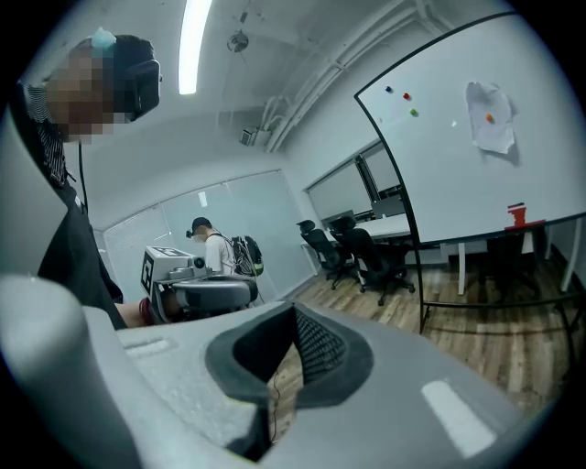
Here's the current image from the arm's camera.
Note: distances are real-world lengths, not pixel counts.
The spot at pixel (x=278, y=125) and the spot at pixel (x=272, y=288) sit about 3.08 metres from each other.
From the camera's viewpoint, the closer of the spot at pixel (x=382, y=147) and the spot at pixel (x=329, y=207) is the spot at pixel (x=382, y=147).
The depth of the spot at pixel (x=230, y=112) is 2.18 metres.
